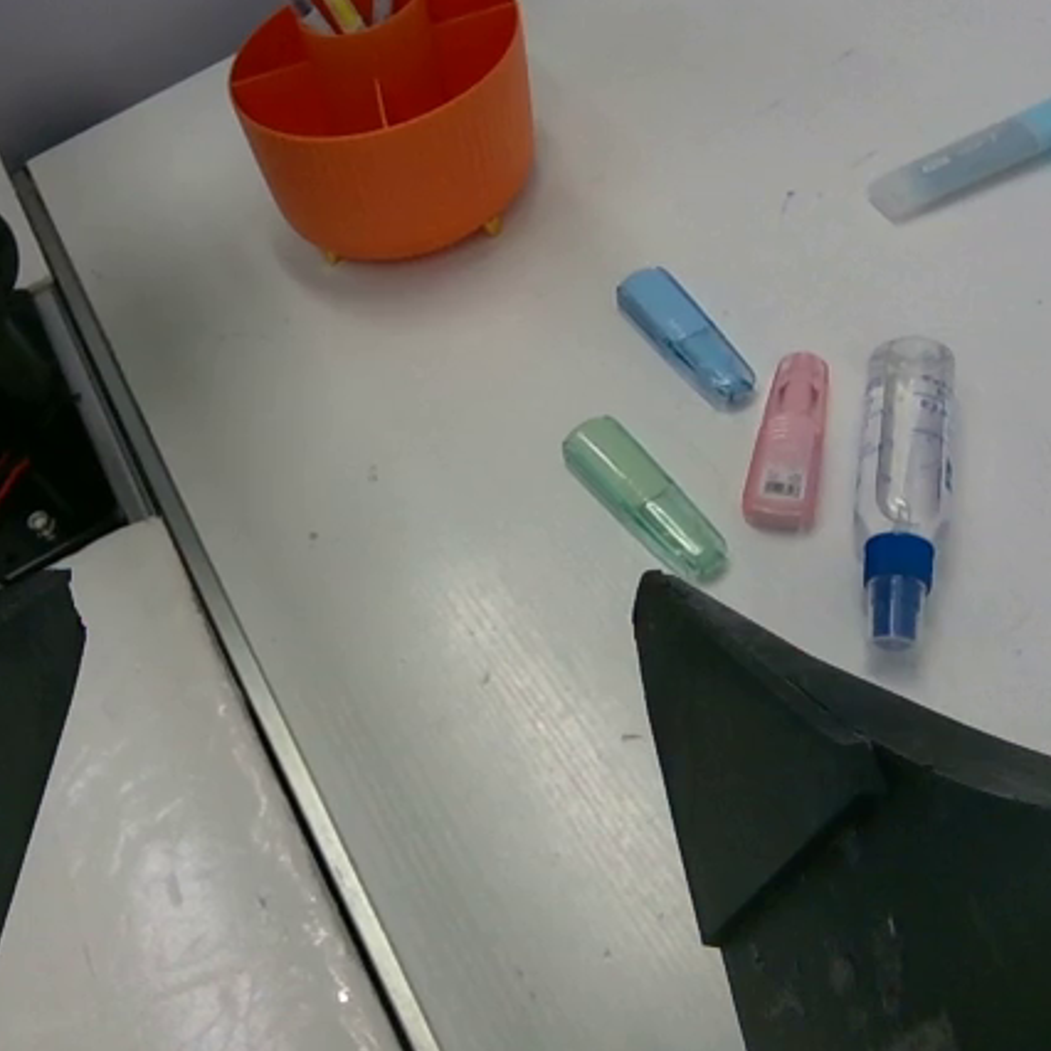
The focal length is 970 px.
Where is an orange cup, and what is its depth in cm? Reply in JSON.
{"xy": [388, 131], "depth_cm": 43.3}
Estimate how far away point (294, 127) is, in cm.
49.6
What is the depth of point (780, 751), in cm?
9.3
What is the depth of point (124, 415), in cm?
51.3
